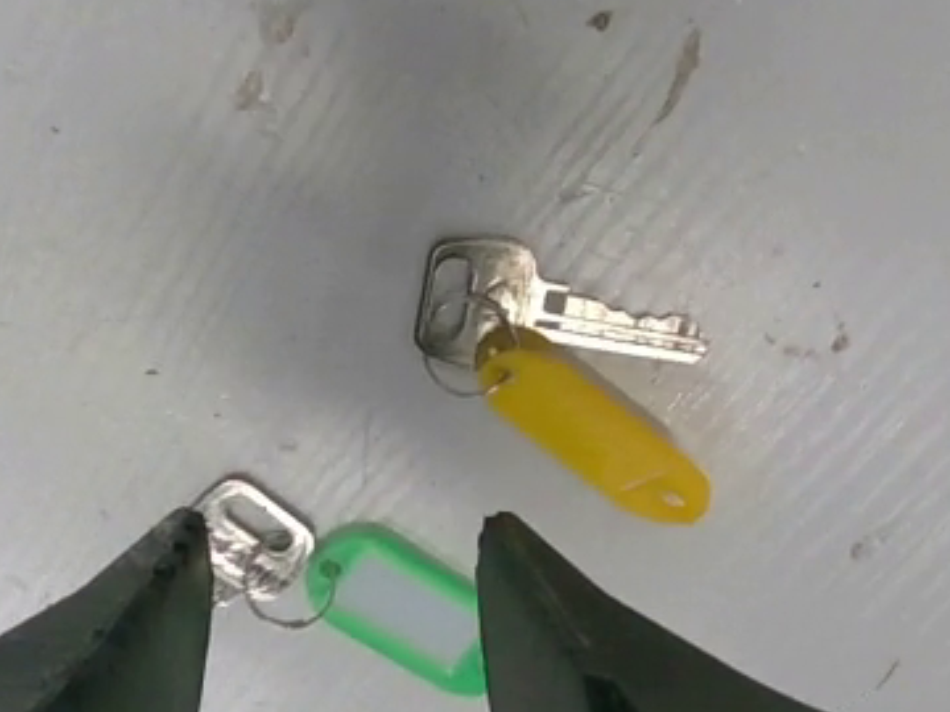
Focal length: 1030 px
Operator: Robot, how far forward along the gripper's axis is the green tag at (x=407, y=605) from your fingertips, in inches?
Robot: 0.8 in
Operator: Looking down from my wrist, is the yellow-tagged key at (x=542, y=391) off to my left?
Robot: No
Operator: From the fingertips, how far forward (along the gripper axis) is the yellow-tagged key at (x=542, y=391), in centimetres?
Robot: 3.7 cm
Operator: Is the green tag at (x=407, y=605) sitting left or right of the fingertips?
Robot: Right
